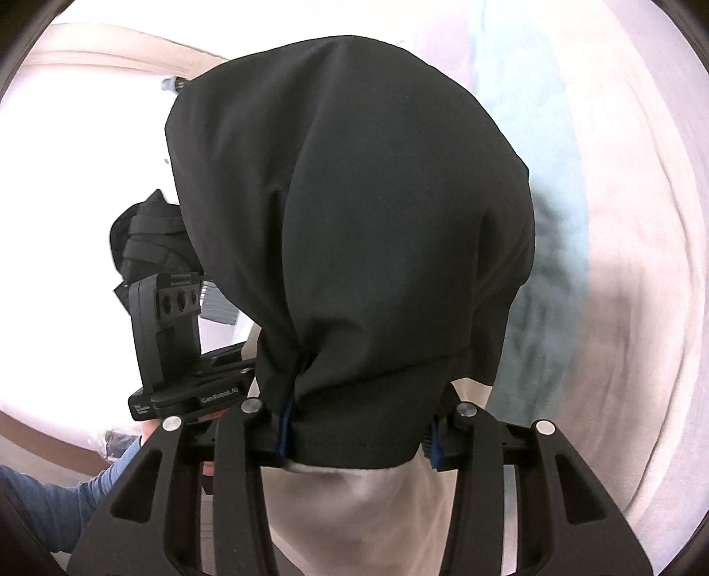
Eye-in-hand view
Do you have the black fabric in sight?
Yep

